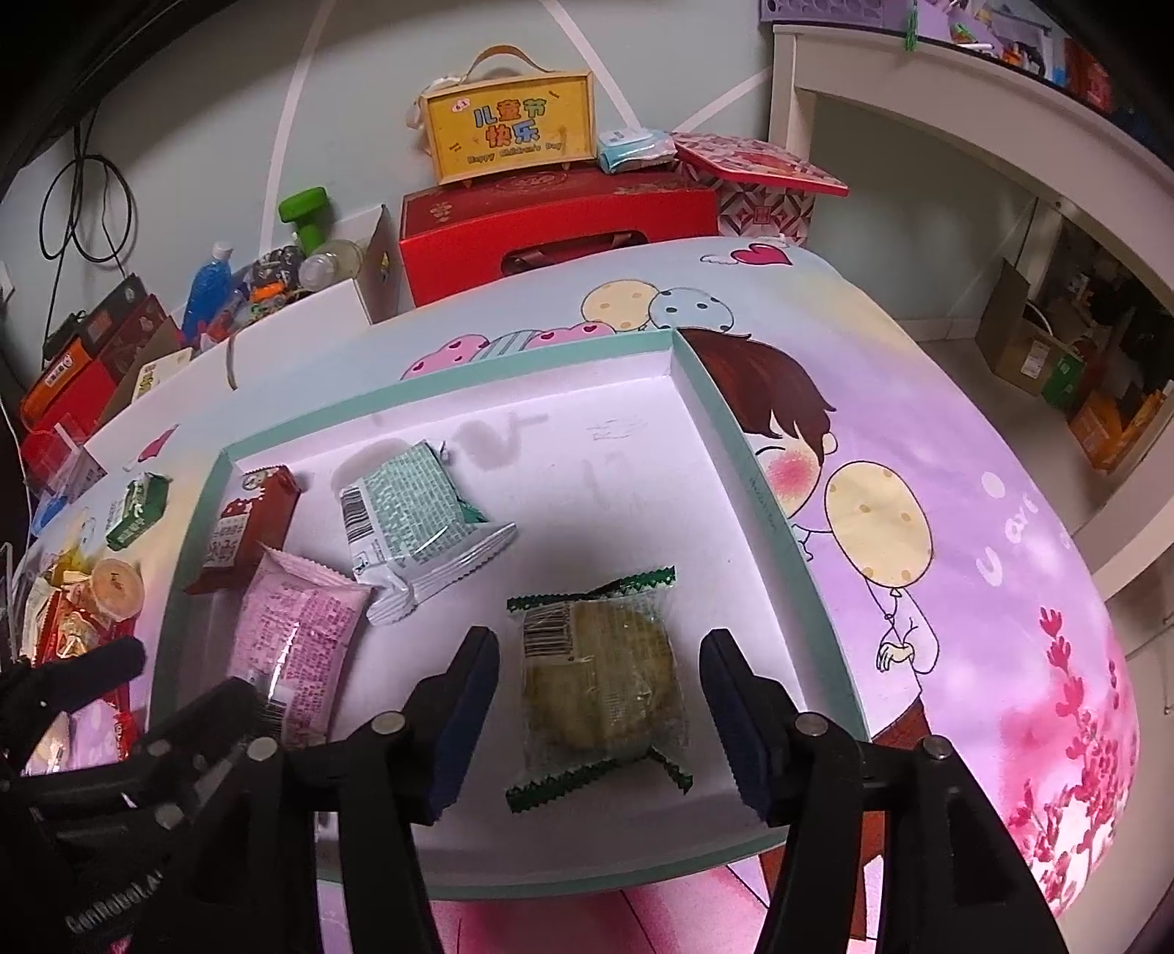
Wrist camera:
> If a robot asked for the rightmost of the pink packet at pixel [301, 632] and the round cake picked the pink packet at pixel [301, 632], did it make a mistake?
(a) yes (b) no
a
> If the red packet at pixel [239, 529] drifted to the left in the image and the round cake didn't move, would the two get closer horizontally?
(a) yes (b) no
b
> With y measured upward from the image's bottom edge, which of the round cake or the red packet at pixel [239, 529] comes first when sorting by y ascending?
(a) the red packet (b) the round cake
b
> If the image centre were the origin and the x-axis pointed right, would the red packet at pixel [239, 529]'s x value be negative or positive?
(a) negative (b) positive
a
